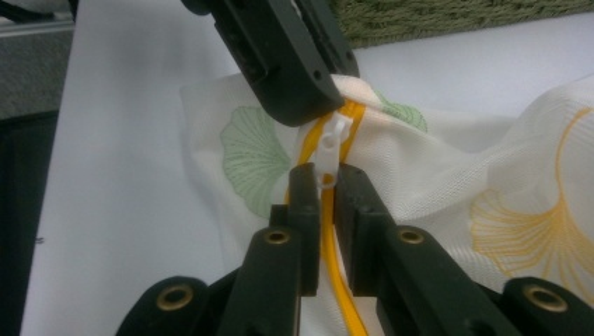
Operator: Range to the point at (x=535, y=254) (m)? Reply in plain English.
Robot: The depth is 0.13 meters.
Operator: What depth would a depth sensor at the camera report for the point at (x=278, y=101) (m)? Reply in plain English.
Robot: Somewhere near 0.10 meters.
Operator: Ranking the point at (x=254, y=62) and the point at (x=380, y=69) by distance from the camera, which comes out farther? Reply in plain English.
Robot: I'd go with the point at (x=380, y=69).
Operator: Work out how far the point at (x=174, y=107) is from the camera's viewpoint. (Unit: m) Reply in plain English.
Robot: It's about 0.18 meters away.
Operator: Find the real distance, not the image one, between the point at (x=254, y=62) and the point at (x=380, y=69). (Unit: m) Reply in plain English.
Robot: Estimated: 0.13 meters.
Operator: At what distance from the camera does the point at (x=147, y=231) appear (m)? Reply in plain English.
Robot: That's 0.15 meters.
